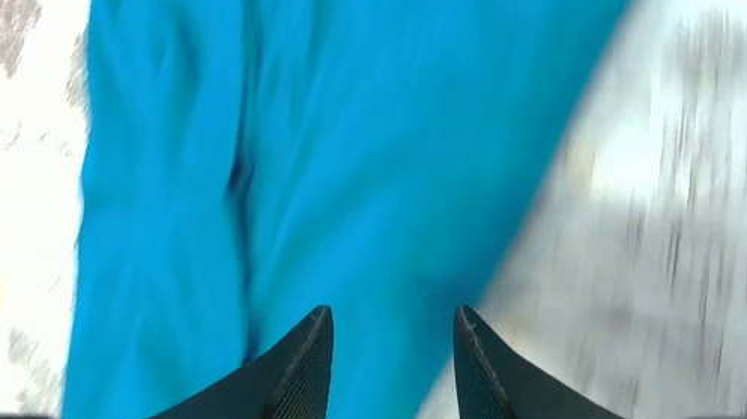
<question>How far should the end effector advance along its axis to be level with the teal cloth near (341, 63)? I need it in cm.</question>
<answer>8.4</answer>
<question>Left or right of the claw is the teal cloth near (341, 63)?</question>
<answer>left</answer>
